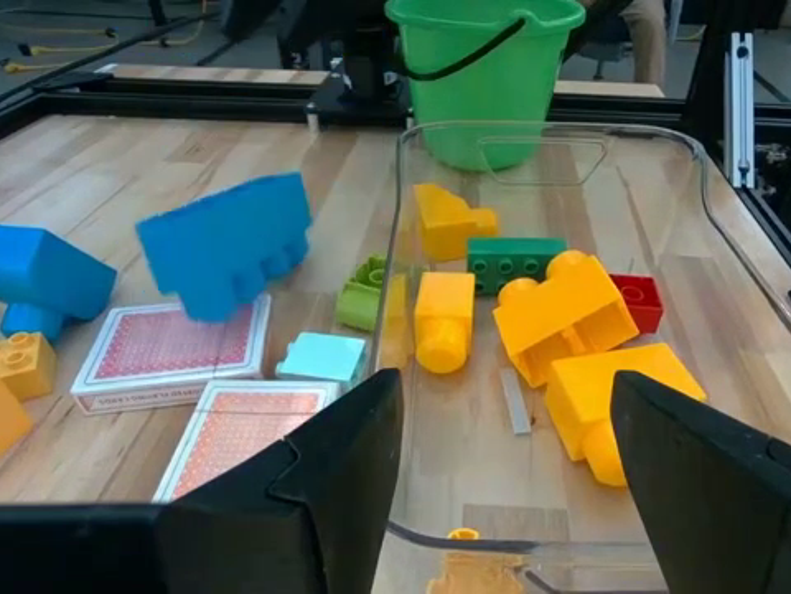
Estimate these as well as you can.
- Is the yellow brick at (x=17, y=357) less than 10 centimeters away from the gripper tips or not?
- no
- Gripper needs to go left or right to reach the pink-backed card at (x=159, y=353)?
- Left, that's it.
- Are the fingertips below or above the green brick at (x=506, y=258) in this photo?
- In the photo, the fingertips are below the green brick at (x=506, y=258).
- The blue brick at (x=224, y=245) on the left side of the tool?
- yes
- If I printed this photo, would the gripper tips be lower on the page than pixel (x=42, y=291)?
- Yes.
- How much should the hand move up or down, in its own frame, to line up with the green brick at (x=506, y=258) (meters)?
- The gripper's vertical error to the green brick at (x=506, y=258), expressed in its own frame, is 0.032 meters down.
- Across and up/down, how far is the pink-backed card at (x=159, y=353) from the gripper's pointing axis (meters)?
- It's 0.174 meters to the left and 0.067 meters down in the gripper's frame.
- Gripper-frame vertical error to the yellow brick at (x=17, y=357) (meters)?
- The up/down offset of the yellow brick at (x=17, y=357) from the tool axis, in the gripper's frame, is 0.066 meters down.
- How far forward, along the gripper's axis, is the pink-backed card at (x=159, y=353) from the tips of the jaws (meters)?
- It's 0.160 meters.
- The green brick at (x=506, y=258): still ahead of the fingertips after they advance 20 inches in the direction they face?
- no
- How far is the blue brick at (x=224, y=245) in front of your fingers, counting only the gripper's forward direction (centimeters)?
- 18.7 centimeters from the fingertips.
